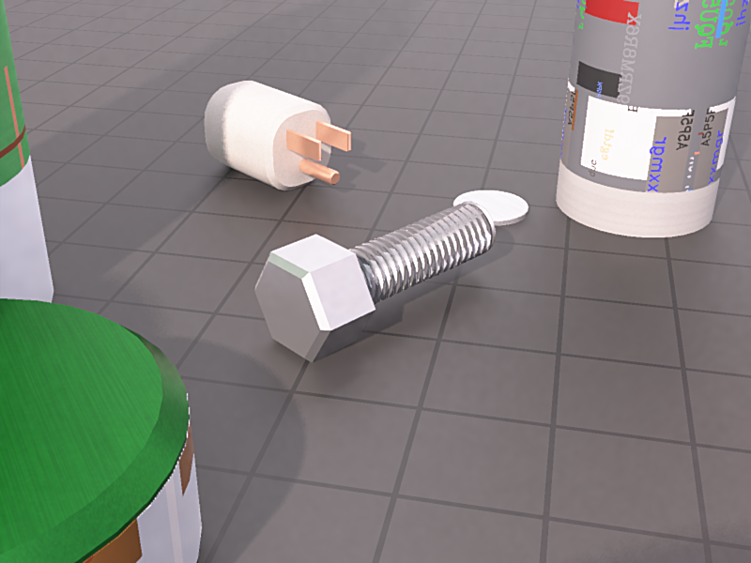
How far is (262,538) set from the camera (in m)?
0.18

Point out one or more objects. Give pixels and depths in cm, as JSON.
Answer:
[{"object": "charger", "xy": [272, 135], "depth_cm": 30.9}]

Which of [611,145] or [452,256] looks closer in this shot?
[452,256]

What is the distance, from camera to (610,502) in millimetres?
189

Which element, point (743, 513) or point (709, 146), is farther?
point (709, 146)

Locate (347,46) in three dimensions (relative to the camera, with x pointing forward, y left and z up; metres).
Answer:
(0.491, 0.014, 0.121)

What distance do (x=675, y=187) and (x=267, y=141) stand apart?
12.9 cm

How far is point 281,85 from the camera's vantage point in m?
0.43

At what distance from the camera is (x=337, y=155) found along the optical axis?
0.35 m

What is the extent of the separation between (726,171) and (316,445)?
0.21 meters

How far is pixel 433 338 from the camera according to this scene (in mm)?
243

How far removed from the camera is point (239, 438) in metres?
0.21

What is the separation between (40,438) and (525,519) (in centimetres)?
9.1

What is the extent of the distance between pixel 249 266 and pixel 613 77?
0.12 meters

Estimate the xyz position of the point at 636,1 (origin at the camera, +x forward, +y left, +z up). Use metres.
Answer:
(0.265, -0.073, 0.078)

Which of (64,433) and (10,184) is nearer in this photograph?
(64,433)

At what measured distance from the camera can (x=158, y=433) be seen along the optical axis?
0.15 metres

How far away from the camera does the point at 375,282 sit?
0.24 meters
